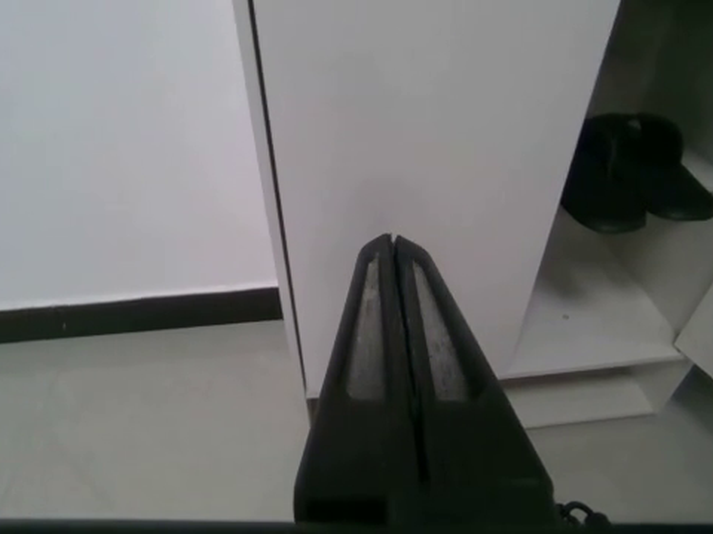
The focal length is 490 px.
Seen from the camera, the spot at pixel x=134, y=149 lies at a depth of fifty-four centimetres.
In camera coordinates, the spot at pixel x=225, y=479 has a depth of fifty-five centimetres.
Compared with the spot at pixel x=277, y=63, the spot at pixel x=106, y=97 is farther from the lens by twenty-four centimetres.
